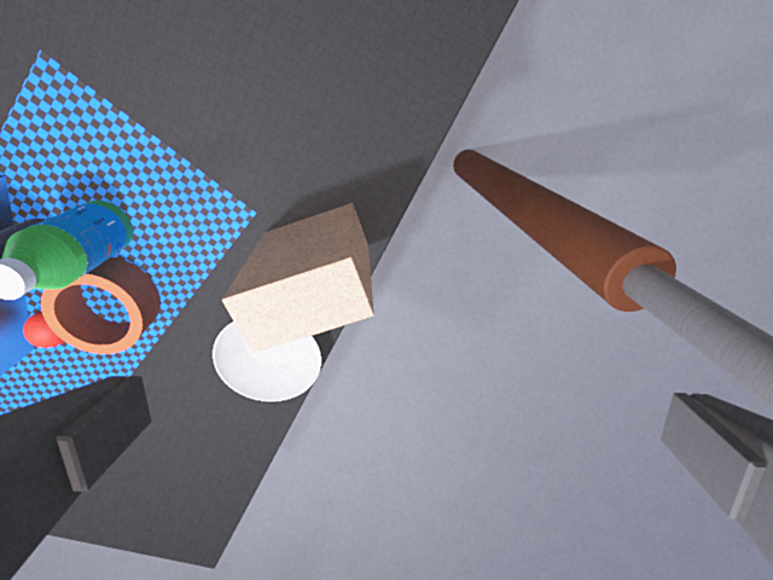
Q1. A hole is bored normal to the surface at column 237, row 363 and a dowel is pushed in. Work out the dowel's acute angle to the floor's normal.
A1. 48 degrees

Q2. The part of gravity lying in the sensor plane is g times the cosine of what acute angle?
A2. 63 degrees

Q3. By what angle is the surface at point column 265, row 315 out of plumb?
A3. 90 degrees

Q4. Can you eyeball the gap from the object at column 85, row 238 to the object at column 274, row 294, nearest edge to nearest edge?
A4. 14.2 cm

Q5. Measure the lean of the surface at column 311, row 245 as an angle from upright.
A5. 0 degrees

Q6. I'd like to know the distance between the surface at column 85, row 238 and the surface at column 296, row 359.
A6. 26.4 cm

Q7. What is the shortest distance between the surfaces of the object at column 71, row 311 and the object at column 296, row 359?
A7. 7.7 cm

